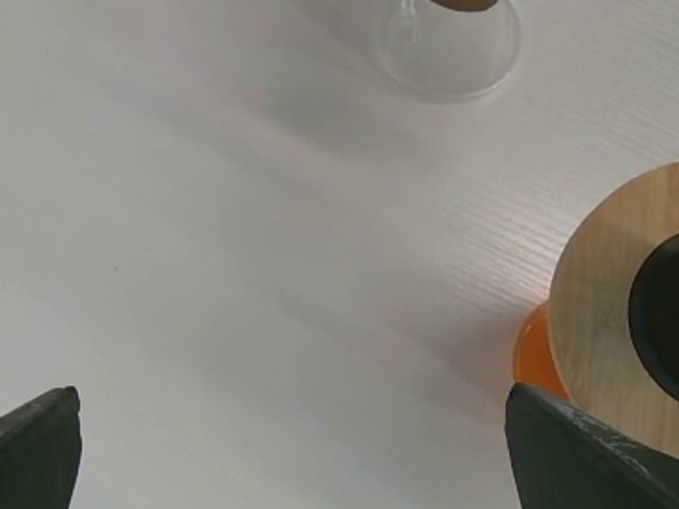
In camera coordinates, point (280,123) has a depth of 43 cm.
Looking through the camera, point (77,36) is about 45 cm away.
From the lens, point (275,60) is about 44 cm away.
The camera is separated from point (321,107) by 44 cm.
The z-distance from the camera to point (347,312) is 40 cm.
